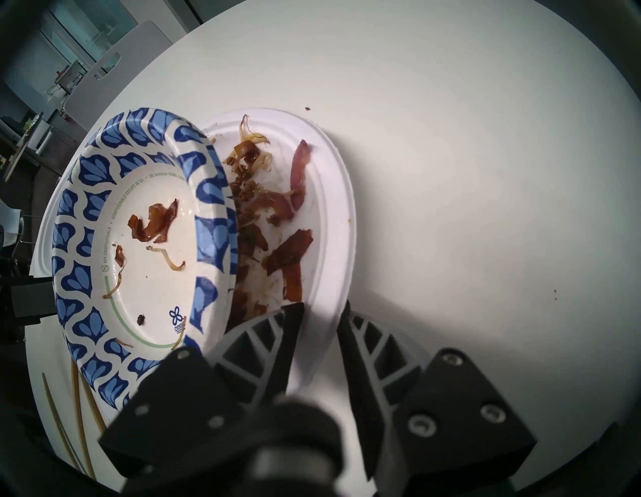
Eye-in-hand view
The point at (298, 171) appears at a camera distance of 0.149 m.
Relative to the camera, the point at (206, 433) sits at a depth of 0.045 m.
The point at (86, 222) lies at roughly 0.160 m from the camera.
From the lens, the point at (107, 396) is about 0.116 m away.
